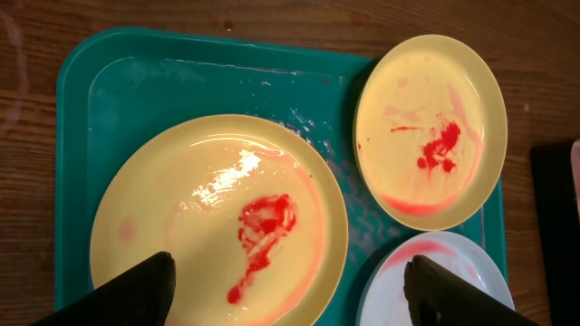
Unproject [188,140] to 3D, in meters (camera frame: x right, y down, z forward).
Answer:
(-0.075, -0.017, 0.216)

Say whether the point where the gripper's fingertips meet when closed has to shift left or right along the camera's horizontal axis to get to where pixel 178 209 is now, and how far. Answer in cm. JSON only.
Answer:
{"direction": "left", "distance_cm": 8.2}

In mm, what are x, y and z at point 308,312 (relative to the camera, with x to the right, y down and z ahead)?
(14, 121, 239)

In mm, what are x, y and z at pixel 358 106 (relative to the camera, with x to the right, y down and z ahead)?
(57, -49, 250)

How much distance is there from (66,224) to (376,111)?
0.255 metres

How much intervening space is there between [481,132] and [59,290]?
39.1 centimetres

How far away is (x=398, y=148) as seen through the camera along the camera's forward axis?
28.4cm

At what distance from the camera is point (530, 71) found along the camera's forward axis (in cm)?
38.3

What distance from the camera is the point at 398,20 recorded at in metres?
0.310

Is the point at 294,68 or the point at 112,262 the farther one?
the point at 294,68

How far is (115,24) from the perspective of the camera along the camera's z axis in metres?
0.216

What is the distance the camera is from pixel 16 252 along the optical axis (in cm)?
18.8

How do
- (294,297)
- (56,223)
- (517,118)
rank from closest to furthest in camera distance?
(56,223), (294,297), (517,118)

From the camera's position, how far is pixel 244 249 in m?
0.233

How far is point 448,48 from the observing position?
0.923 feet

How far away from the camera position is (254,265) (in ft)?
0.770

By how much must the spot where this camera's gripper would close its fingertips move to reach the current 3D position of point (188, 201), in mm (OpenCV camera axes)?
(-76, -6, 124)

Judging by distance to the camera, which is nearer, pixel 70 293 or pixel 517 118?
pixel 70 293

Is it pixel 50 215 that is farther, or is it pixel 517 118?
pixel 517 118

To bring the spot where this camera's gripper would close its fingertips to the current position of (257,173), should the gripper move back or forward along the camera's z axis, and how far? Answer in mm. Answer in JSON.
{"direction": "forward", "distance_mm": 142}

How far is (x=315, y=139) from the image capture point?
264 mm

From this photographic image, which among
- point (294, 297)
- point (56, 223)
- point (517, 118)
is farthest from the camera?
point (517, 118)

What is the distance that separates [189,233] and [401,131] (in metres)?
0.210

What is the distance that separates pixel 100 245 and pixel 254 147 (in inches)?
4.93

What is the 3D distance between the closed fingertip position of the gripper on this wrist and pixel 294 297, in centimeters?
16.8

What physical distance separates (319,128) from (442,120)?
13.5 centimetres

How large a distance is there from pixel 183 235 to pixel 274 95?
0.134 metres
